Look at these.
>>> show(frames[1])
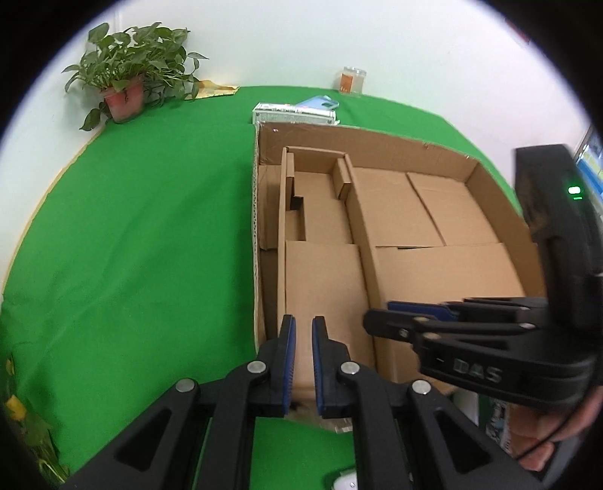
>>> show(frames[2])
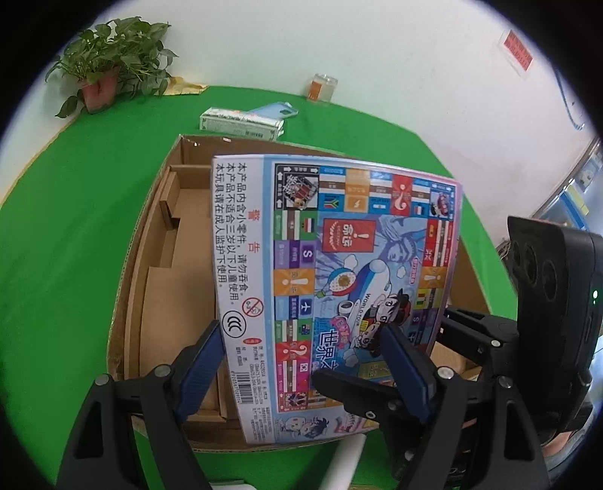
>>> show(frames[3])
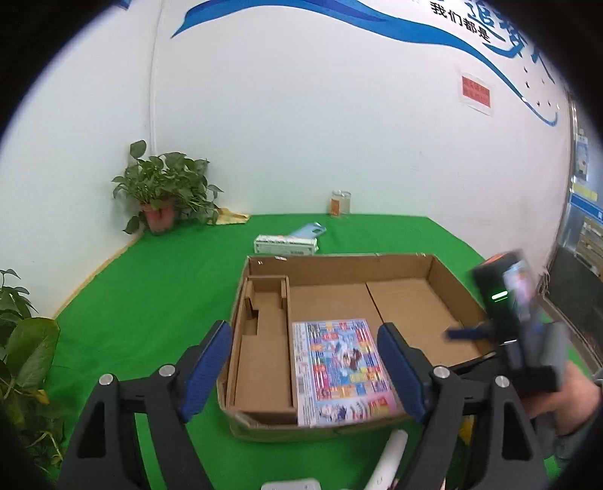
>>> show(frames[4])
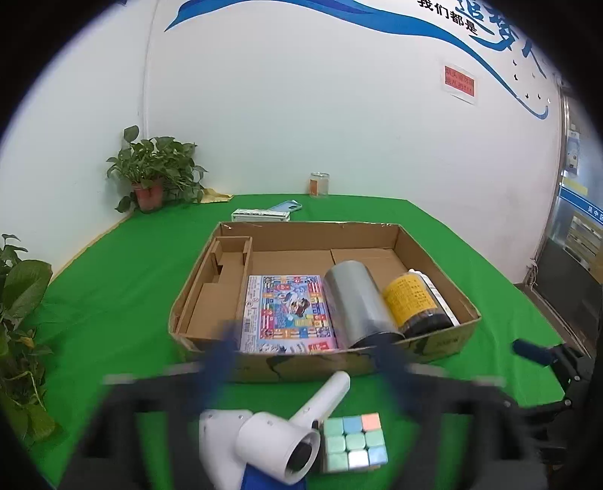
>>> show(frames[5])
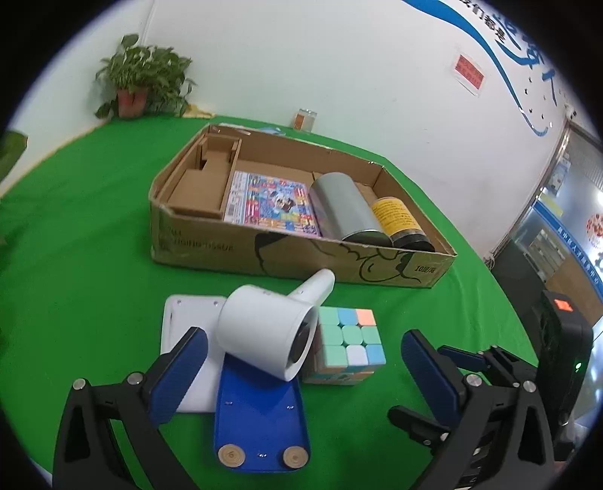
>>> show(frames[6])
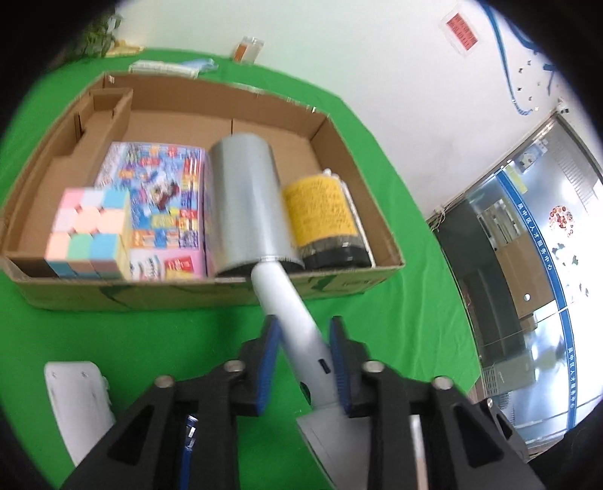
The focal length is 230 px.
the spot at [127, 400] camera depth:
128 mm
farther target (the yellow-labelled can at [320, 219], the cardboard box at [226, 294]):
the yellow-labelled can
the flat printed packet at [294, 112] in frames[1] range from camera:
415 mm
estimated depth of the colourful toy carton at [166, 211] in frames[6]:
188 mm
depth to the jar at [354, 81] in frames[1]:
606 mm
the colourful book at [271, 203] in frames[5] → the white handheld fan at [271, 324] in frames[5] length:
218 mm
